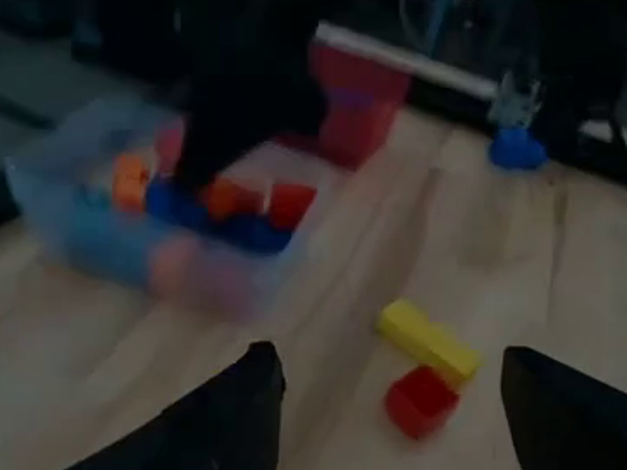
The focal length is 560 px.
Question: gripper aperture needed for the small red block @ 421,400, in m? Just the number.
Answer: 0.036

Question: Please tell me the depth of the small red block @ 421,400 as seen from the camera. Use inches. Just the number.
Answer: 12.8

